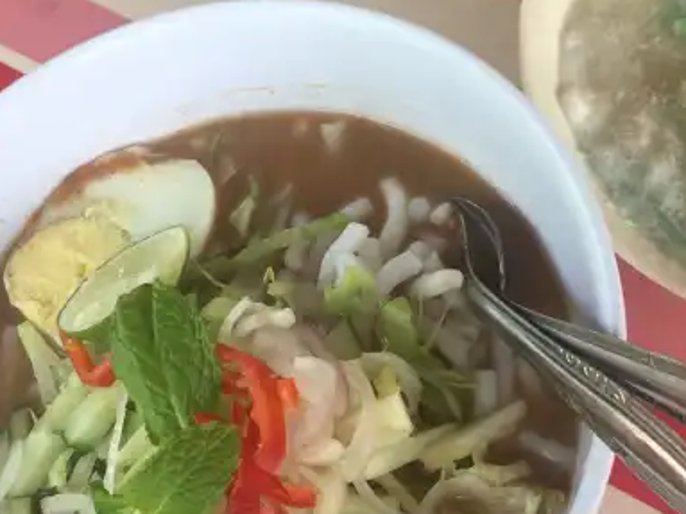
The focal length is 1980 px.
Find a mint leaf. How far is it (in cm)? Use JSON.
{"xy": [163, 359], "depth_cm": 49.5}
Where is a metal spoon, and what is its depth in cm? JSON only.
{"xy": [679, 385], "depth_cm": 48.1}
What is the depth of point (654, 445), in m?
0.47
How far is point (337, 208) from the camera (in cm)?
59.8
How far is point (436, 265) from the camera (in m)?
0.57
